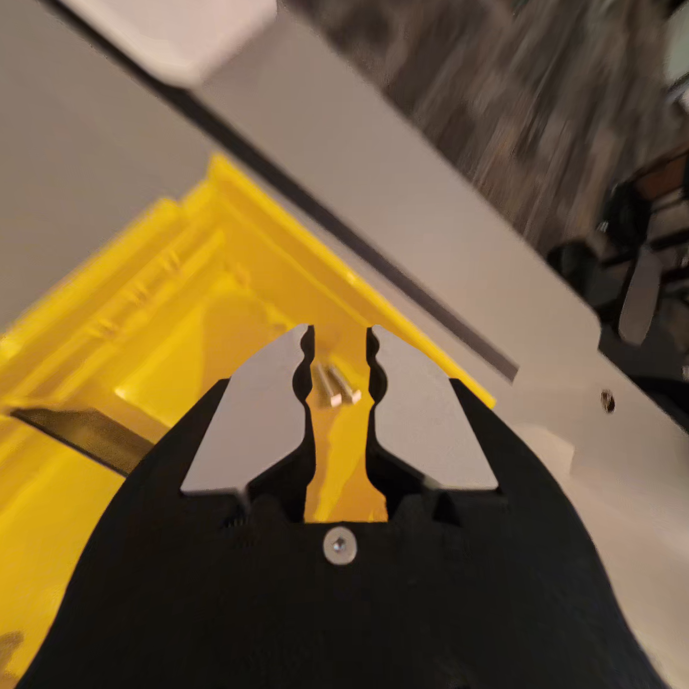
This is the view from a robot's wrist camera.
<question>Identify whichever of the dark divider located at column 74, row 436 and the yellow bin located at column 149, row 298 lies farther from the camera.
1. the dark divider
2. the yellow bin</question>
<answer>2. the yellow bin</answer>
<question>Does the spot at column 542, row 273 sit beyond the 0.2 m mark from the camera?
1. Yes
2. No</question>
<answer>1. Yes</answer>
